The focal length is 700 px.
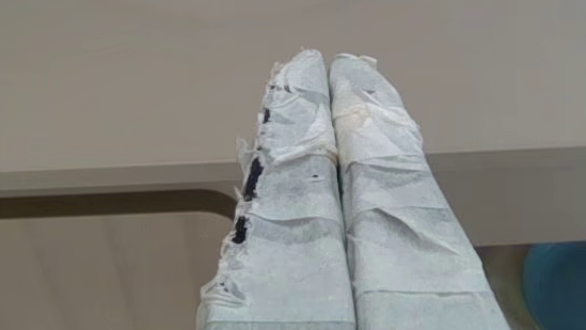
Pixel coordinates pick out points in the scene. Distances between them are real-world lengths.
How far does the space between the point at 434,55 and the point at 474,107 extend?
49 millimetres

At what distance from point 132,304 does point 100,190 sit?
0.104 meters

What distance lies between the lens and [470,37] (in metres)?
0.427

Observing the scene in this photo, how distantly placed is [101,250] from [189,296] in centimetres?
6.8

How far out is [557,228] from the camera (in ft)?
1.394

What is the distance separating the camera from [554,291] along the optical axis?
0.792 metres

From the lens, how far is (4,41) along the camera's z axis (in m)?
0.421

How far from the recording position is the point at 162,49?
41.7 cm

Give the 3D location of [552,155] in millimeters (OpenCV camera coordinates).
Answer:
(135, -6, 368)

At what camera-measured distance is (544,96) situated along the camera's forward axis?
15.42 inches

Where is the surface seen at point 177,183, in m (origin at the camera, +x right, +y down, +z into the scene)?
(-0.060, 0.009, 0.360)

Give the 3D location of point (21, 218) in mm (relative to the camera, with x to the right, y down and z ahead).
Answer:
(-147, 28, 372)

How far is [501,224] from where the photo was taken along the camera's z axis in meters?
0.415

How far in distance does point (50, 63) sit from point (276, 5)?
0.147 m

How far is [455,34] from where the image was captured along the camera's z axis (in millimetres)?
431

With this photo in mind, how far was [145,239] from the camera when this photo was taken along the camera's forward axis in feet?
1.282
